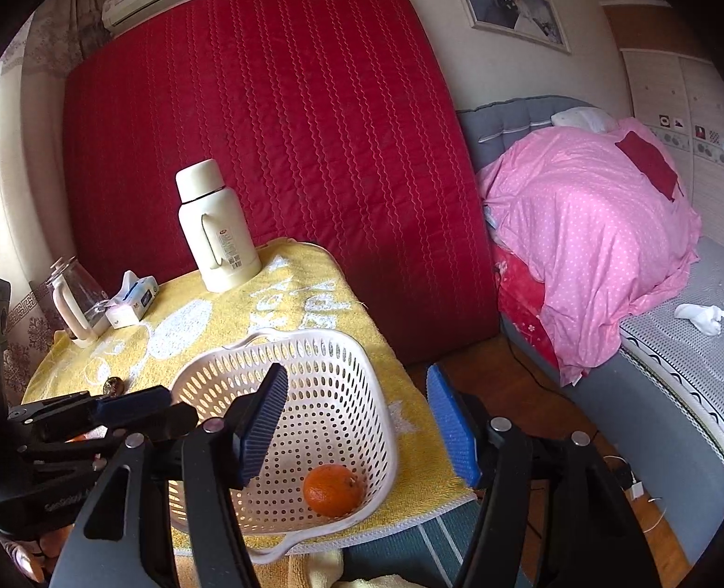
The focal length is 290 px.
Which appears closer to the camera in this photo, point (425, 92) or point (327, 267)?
point (327, 267)

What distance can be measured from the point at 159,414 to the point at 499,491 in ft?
0.479

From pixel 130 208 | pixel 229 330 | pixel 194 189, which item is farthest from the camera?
pixel 130 208

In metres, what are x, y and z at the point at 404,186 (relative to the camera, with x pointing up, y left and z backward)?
(0.405, -0.160, -1.017)

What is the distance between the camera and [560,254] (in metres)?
0.765

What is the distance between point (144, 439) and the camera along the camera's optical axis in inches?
2.38

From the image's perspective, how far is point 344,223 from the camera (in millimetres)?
1015

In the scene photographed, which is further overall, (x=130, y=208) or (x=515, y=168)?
(x=515, y=168)

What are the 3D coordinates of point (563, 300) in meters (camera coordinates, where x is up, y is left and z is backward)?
(-0.018, -0.661, -0.768)

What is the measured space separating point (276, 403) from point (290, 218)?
96.3cm

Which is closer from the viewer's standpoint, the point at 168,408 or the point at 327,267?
the point at 168,408

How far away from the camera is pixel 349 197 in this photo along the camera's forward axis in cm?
99.8

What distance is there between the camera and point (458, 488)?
16.8 centimetres

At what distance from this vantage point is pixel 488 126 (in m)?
1.190

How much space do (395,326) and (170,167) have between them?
110.4cm

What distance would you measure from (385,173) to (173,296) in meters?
0.823

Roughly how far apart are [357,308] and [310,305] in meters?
0.068

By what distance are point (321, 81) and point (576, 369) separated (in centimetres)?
136.8

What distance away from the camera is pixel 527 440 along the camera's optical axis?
0.215 ft

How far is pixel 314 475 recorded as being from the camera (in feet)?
0.541

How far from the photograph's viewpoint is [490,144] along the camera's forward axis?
121.1 centimetres

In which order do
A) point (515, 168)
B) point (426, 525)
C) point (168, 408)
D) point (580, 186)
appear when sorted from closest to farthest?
point (168, 408)
point (426, 525)
point (580, 186)
point (515, 168)

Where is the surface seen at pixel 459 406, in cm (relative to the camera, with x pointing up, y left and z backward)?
(-3.7, -3.2, -8.5)
